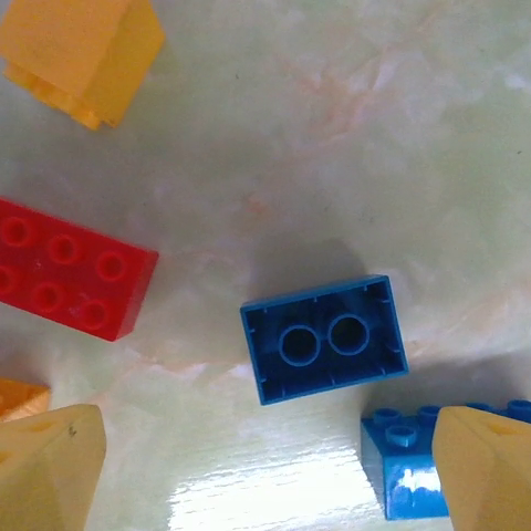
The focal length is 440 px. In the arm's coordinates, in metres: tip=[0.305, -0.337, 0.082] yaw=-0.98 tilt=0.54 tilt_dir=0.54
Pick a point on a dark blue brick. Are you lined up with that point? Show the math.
Dark blue brick: at (324, 337)
Going straight down, the gripper lands at: (265, 362)
Error right in the image ~ 0.019 m
Error up in the image ~ 0.007 m
Image right, in the arm's axes = (cos(yaw), sin(yaw)) = (cos(-0.98), sin(-0.98)) = (0.557, -0.830)
Image up, in the arm's axes = (-sin(yaw), cos(yaw)) = (0.830, 0.557)
Move = error right * image right + error up * image up = 0.019 * (0.557, -0.830) + 0.007 * (0.830, 0.557) = (0.016, -0.012) m
New position = tip + move = (0.305, -0.337) + (0.016, -0.012) = (0.321, -0.349) m
Distance to move = sqrt(0.016**2 + (-0.012)**2) = 0.02000 m
Lined up (within 0.02 m)? 0.02000 >= 0.02, so no
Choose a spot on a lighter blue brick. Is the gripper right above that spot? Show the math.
Lighter blue brick: at (413, 458)
Going straight down, the gripper lands at: (265, 362)
Error right in the image ~ 0.043 m
Error up in the image ~ -0.025 m
Image right, in the arm's axes = (cos(yaw), sin(yaw)) = (cos(-0.98), sin(-0.98)) = (0.557, -0.830)
Image up, in the arm's axes = (-sin(yaw), cos(yaw)) = (0.830, 0.557)
Move = error right * image right + error up * image up = 0.043 * (0.557, -0.830) + (-0.025) * (0.830, 0.557) = (0.003, -0.050) m
New position = tip + move = (0.305, -0.337) + (0.003, -0.050) = (0.308, -0.387) m
Distance to move = sqrt(0.003**2 + (-0.050)**2) = 0.050 m
Lined up (within 0.02 m)? 0.050 >= 0.02, so no
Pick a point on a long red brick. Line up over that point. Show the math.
Long red brick: at (45, 264)
Going straight down, the gripper lands at: (265, 362)
Error right in the image ~ -0.071 m
Error up in the image ~ 0.031 m
Image right, in the arm's axes = (cos(yaw), sin(yaw)) = (cos(-0.98), sin(-0.98)) = (0.557, -0.830)
Image up, in the arm's axes = (-sin(yaw), cos(yaw)) = (0.830, 0.557)
Move = error right * image right + error up * image up = -0.071 * (0.557, -0.830) + 0.031 * (0.830, 0.557) = (-0.014, 0.076) m
New position = tip + move = (0.305, -0.337) + (-0.014, 0.076) = (0.291, -0.261) m
Distance to move = sqrt((-0.014)**2 + 0.076**2) = 0.077 m
Already lined up (within 0.02 m)? 0.077 >= 0.02, so no
